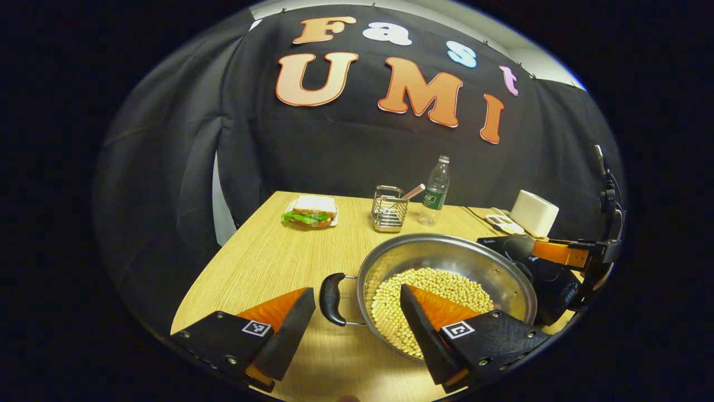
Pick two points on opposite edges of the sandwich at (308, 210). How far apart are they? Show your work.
Real size ≈ 10.2 cm
Opposite edges: (292, 209), (337, 213)
Apparent size = √((337 − 292)² + (213 − 209)²) = 45 px
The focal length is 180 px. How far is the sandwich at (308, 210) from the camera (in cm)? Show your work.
Distance = focal length × real size ÷ apparent size = 180 × 10.2 ÷ 45 = 40.8 cm
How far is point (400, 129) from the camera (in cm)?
62.5
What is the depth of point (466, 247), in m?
0.266
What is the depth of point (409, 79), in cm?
51.6
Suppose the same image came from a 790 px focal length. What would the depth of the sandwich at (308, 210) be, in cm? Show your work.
Distance = focal length × real size ÷ apparent size = 790 × 10.2 ÷ 45 = 179.1 cm
